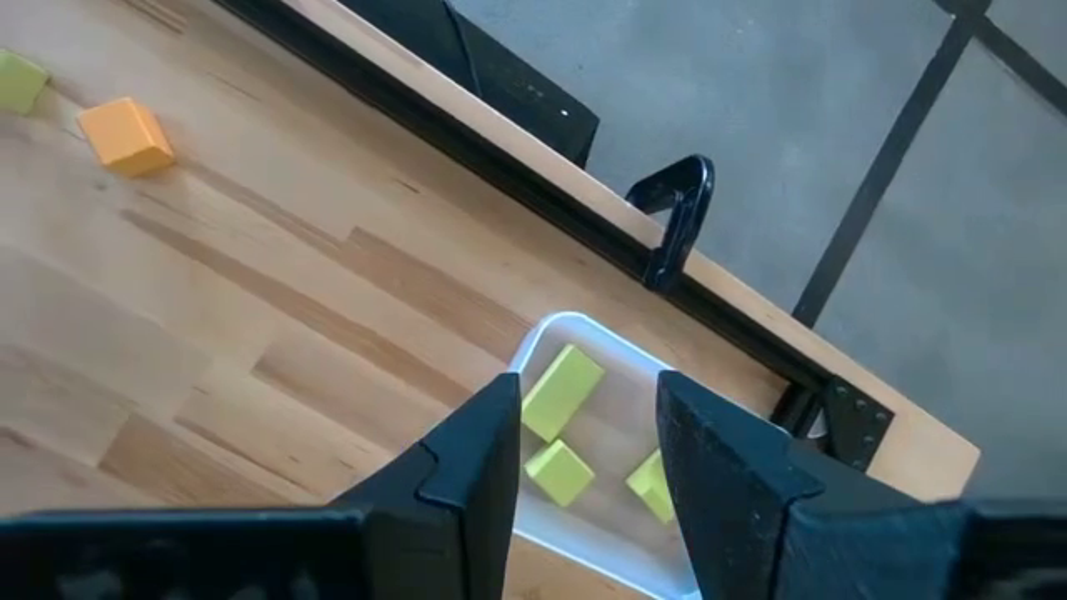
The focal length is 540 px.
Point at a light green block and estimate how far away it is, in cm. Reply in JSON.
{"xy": [561, 390], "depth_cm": 36.3}
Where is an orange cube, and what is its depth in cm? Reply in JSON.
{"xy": [120, 125], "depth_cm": 29.5}
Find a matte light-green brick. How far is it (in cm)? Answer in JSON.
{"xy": [24, 77], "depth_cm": 30.8}
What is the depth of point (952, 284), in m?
1.482
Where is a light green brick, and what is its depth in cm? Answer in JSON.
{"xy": [646, 480], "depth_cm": 38.1}
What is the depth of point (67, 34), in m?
0.316
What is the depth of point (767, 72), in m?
1.364
